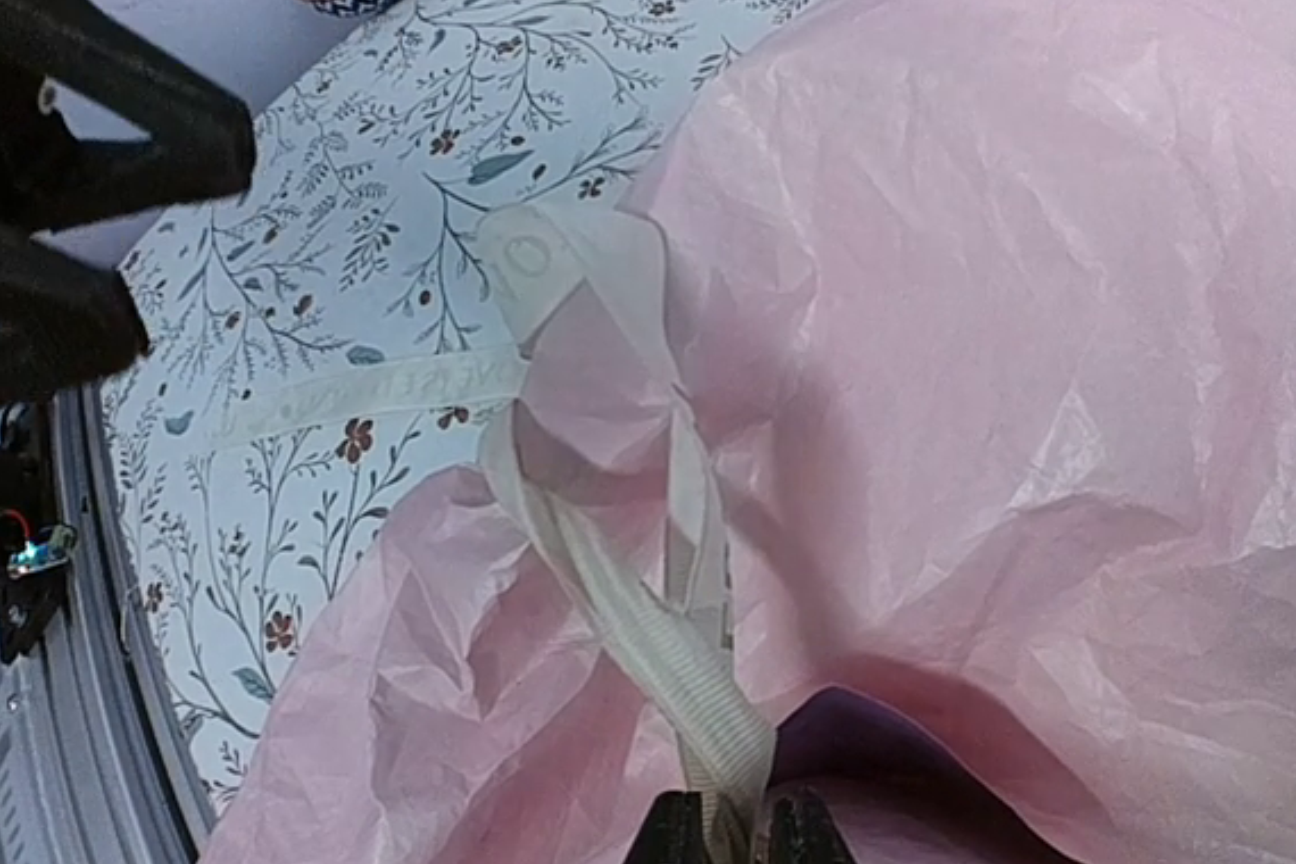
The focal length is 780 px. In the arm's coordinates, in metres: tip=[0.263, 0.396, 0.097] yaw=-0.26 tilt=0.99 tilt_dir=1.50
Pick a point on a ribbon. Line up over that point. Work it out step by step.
Ribbon: pixel (653, 653)
Where the gripper would land: (734, 818)
Offset right in the picture ≈ -0.009 m
Offset up in the picture ≈ 0.022 m
Picture right, in the arm's axes = (cos(yaw), sin(yaw)) = (cos(-0.26), sin(-0.26)) = (0.966, -0.257)
Picture up, in the arm's axes = (-sin(yaw), cos(yaw)) = (0.257, 0.966)
Move = offset right * picture right + offset up * picture up = -0.009 * (0.966, -0.257) + 0.022 * (0.257, 0.966) = (-0.003, 0.024) m
Goal = tip + move = (0.263, 0.396) + (-0.003, 0.024) = (0.260, 0.420) m
Length of the move = sqrt((-0.003)^2 + 0.024^2) = 0.024 m
Lined up before moving (within 0.02 m)? 0.024 >= 0.02, so no
